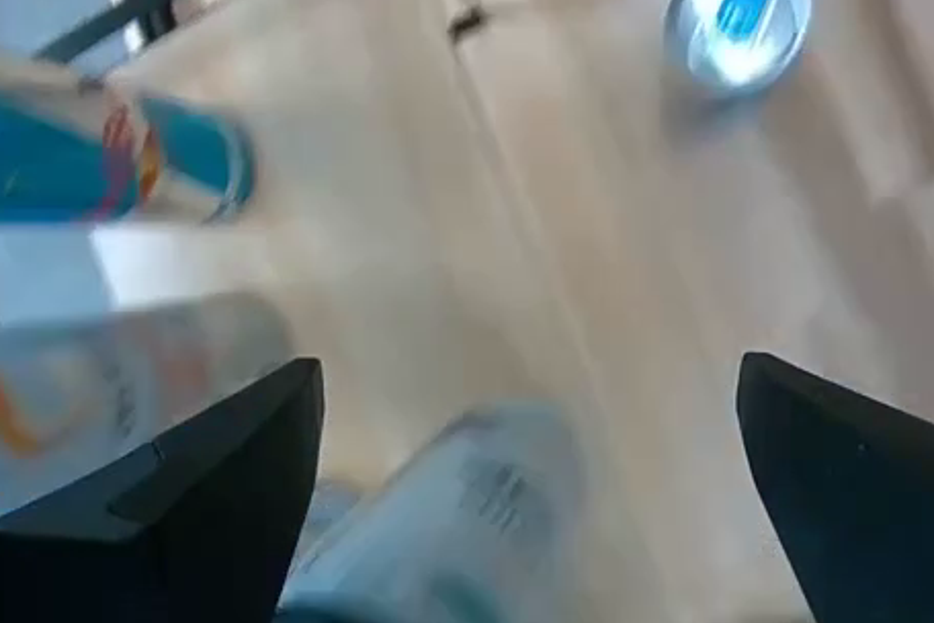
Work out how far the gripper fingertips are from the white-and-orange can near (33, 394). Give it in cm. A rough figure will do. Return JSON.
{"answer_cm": 14}
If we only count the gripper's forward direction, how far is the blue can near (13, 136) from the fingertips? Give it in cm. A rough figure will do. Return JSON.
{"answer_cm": 8}
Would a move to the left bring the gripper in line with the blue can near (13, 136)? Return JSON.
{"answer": true}
